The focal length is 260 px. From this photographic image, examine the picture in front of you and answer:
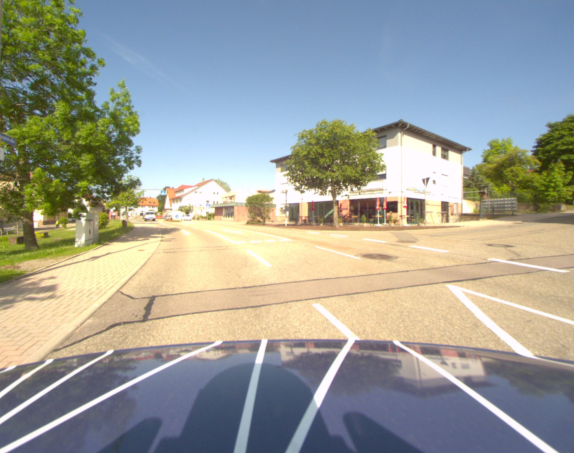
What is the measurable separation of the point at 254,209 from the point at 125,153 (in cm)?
1845

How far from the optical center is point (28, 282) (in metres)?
5.38

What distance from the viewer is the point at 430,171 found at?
26382 mm

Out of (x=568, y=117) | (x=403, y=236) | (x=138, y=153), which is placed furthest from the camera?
(x=568, y=117)

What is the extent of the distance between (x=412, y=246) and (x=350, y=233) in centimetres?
644

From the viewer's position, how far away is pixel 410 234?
17436 mm

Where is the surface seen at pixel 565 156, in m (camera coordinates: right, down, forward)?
(31.97, -8.27, 32.36)

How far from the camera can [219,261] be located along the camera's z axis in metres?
8.38

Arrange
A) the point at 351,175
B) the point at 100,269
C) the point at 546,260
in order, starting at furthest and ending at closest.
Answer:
the point at 351,175 → the point at 546,260 → the point at 100,269

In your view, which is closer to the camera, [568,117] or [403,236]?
[403,236]

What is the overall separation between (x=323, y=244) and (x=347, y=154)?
10860mm

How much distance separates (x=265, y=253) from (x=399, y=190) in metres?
17.5

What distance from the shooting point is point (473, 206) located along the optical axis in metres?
33.1

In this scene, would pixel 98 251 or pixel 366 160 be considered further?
pixel 366 160

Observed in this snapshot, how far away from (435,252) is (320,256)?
176 inches

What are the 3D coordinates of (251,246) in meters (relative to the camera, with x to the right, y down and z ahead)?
(-1.70, 0.91, 11.80)

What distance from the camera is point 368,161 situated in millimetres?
17869

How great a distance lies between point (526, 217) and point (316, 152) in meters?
21.2

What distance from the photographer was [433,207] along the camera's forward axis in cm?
2691

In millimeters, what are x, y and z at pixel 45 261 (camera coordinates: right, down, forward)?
(-8166, 1181, 8028)

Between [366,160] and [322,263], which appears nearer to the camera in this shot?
[322,263]

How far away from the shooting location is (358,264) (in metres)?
8.38

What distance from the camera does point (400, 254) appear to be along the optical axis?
10.2 metres
